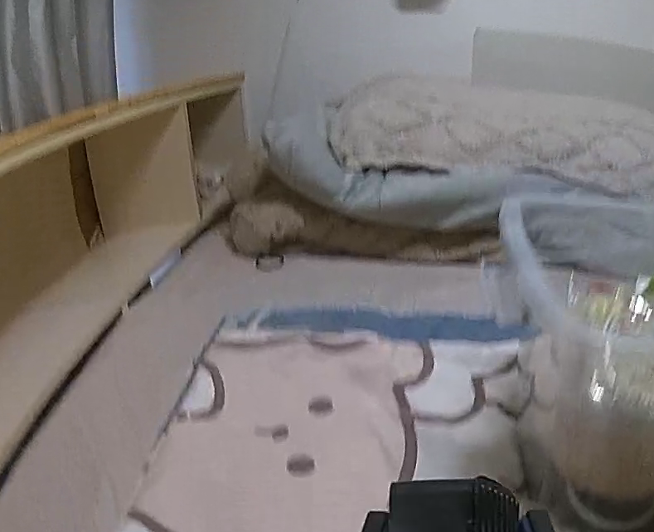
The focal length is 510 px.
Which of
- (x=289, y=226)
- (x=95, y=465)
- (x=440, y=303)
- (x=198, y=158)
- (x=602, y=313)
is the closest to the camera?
(x=602, y=313)

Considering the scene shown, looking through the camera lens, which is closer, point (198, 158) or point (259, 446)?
point (259, 446)

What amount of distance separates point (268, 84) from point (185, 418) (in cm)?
98.9

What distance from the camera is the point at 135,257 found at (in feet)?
2.94

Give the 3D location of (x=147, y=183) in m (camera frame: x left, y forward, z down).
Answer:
(0.374, 1.012, -0.186)

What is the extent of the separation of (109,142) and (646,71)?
1.24m

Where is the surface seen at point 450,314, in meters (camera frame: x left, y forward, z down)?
(-0.160, 0.648, 0.063)

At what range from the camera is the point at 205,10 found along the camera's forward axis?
1.19m

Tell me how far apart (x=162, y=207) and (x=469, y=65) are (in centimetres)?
76.3

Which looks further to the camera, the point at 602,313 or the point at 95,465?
the point at 95,465

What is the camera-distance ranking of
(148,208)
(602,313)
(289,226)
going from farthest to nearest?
1. (148,208)
2. (289,226)
3. (602,313)

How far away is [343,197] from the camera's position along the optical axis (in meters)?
0.81

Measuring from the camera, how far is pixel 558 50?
42.84 inches

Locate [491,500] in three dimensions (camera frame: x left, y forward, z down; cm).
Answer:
(-3.7, 10.3, 5.4)

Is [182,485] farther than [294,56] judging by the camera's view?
No

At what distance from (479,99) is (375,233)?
346 millimetres

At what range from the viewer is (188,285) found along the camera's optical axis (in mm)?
808

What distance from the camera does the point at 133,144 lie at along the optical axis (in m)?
0.98

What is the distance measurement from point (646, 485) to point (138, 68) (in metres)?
1.43

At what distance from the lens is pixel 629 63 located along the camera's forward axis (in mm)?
1056

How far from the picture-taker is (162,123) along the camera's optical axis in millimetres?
958

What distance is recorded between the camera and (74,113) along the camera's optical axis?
0.61m

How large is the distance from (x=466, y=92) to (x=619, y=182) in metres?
0.35
